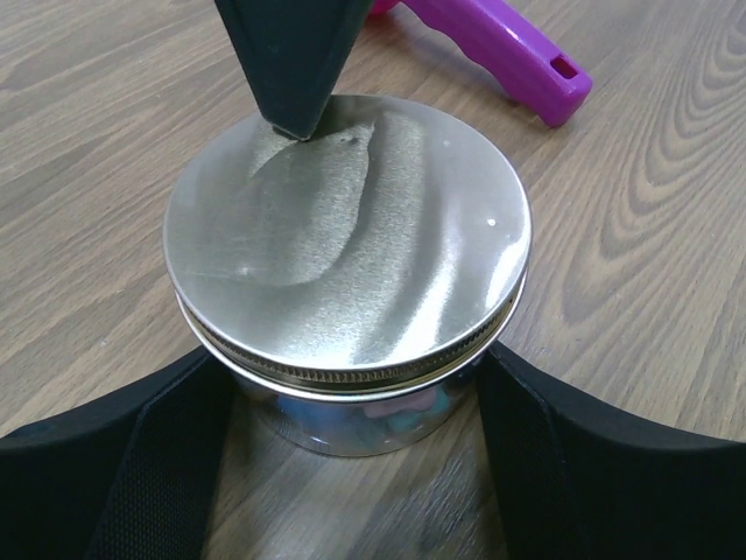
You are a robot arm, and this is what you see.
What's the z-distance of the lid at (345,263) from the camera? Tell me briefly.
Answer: That's 9.2 cm.
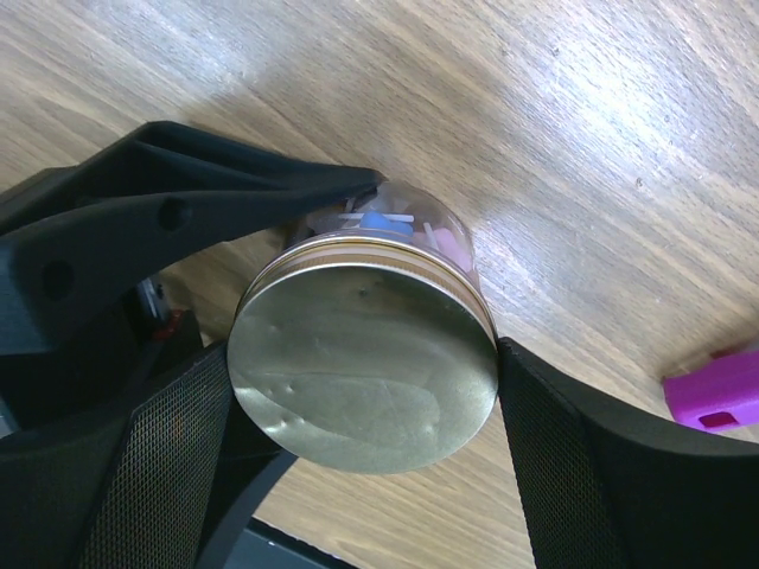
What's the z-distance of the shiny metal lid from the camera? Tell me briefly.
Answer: That's 13.1 cm.
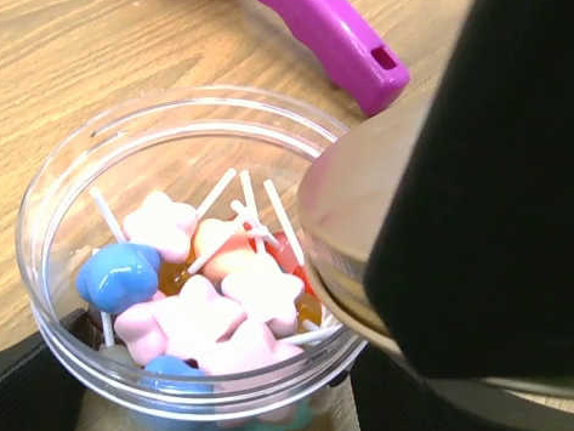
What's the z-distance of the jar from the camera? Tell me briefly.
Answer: That's 10.4 cm.
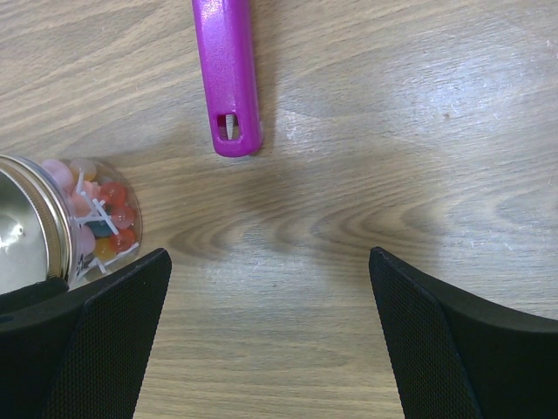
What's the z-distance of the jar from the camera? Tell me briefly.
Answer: That's 17.1 cm.
